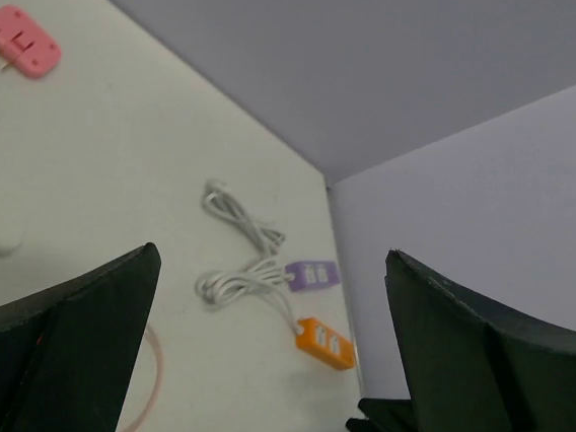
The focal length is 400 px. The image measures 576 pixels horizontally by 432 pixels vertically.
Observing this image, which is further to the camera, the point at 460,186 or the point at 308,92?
the point at 460,186

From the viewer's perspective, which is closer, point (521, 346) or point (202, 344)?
point (521, 346)

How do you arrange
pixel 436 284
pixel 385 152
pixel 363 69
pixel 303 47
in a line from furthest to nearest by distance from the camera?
pixel 385 152
pixel 363 69
pixel 303 47
pixel 436 284

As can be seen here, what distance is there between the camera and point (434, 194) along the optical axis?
924 millimetres

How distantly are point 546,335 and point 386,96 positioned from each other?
77.4 cm

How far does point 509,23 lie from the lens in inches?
25.66

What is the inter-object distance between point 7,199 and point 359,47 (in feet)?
1.831

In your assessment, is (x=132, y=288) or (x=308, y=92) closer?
(x=132, y=288)

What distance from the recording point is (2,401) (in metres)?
0.070

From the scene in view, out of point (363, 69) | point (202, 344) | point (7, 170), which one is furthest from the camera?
point (363, 69)

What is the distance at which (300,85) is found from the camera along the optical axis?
73.7 cm

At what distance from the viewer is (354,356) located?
76.6 centimetres

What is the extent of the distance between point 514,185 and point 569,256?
0.175 meters

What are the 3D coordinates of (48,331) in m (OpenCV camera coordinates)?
(-0.050, 0.024, 0.082)

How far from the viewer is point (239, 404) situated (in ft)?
1.683

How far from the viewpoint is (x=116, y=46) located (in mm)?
525

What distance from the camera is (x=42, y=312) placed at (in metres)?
0.084

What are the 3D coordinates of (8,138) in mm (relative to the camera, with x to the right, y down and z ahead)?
(-261, -73, 365)

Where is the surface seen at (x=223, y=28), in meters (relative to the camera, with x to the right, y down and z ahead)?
(-0.100, -0.291, 0.609)

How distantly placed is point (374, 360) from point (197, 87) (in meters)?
0.681

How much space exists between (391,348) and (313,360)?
260 millimetres

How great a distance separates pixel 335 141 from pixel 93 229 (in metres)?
0.619

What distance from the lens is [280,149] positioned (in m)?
0.856
